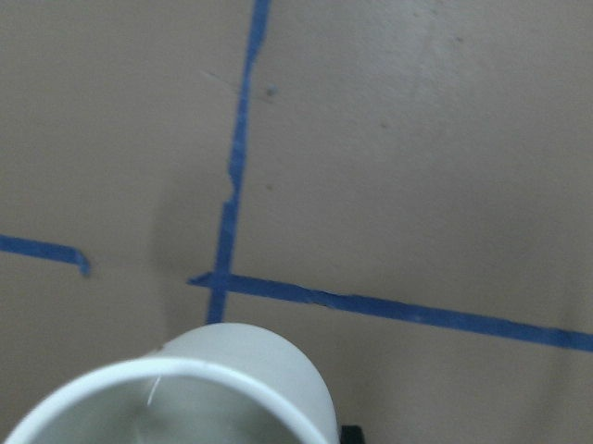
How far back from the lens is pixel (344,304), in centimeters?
Its depth is about 23.6 cm.
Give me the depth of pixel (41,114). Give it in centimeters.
25.5 cm or so.
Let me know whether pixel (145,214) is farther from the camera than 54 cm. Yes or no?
No.
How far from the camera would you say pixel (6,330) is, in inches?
Around 9.9 in.
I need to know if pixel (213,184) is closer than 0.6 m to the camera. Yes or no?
Yes.
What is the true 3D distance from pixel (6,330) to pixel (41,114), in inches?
I get 5.1 in.
